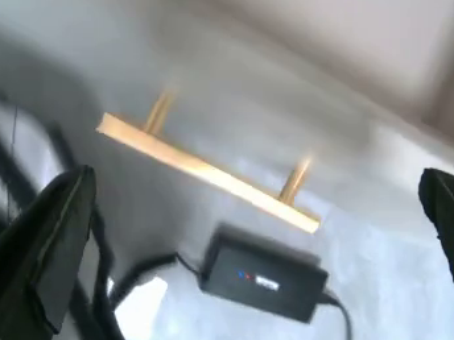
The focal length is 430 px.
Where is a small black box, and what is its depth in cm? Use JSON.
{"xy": [264, 276], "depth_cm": 79.0}
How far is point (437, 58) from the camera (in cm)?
37.0
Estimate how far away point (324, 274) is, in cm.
81.7
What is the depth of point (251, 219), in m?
0.781
